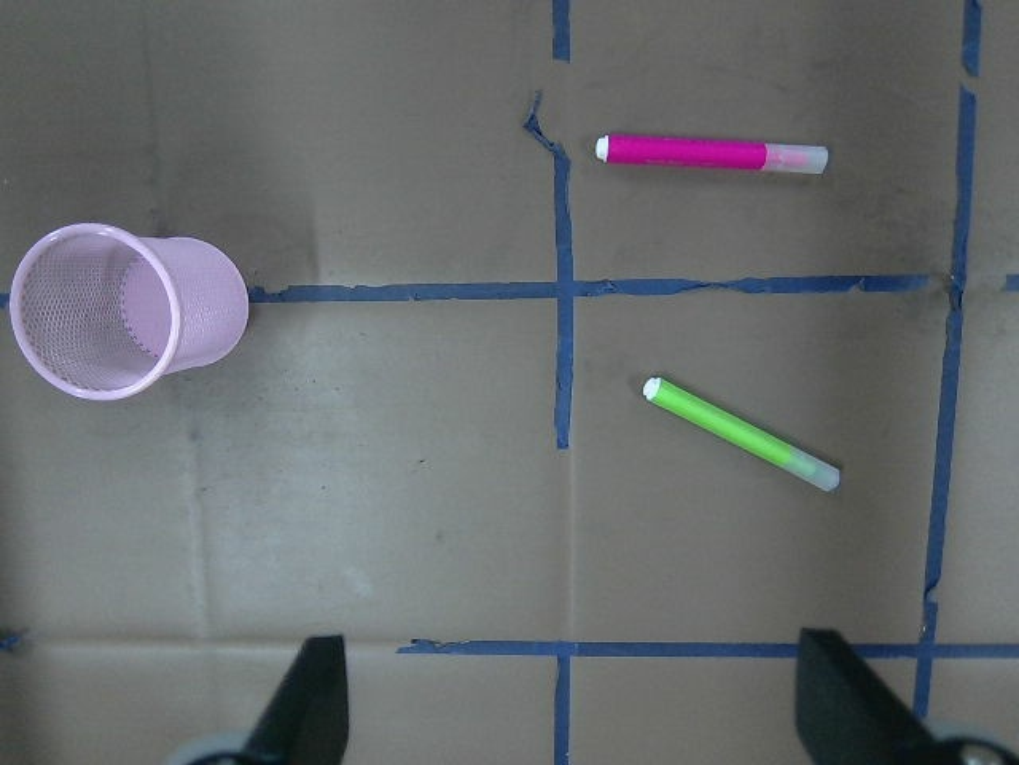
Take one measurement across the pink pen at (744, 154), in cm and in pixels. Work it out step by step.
Actual size ≈ 13.5 cm
Opposite edges: (596, 147), (826, 159)
Apparent size = √((826 − 596)² + (159 − 147)²) = 230 px
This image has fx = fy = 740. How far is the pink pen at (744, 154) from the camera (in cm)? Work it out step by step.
Distance from the camera = focal length × actual size / apparent size = 740 × 13.5 / 230 = 43.4 cm
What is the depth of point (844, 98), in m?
0.433
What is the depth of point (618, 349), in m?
0.461
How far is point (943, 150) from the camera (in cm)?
43.5
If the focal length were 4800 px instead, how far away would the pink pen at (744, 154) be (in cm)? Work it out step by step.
Distance from the camera = focal length × actual size / apparent size = 4800 × 13.5 / 230 = 281.7 cm
